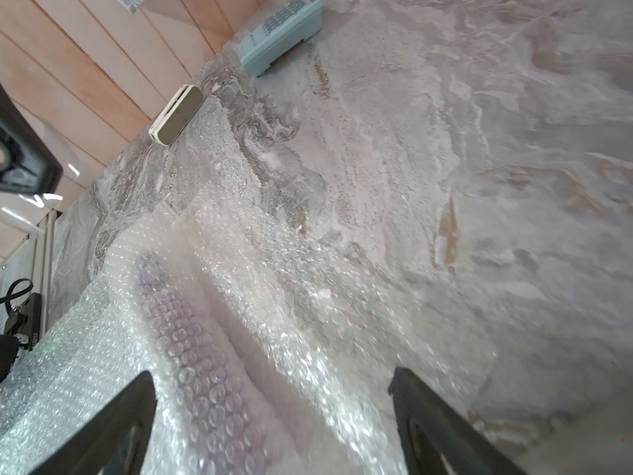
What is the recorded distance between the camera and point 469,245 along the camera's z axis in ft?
0.616

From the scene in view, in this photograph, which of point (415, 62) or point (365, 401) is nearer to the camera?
point (365, 401)

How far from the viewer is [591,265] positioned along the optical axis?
0.165 meters

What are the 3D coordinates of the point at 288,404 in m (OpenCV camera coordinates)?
(-0.020, 0.106, 0.182)

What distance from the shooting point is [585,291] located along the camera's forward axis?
16.0 centimetres

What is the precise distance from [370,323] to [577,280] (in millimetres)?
109

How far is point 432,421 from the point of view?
0.079 m

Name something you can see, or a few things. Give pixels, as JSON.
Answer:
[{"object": "slim purple glass bottle", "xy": [191, 337]}]

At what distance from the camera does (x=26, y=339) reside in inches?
12.09

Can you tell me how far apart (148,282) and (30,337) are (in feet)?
0.950

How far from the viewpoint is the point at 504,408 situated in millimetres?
150

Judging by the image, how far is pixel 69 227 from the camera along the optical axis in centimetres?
42.4

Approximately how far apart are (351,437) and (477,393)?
0.238 ft

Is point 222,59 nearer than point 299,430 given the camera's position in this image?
No

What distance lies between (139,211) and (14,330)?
0.246 m

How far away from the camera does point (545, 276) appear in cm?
16.8

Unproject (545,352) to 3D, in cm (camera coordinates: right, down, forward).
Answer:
(11.4, 5.4, 15.5)

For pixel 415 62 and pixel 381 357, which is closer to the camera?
pixel 381 357
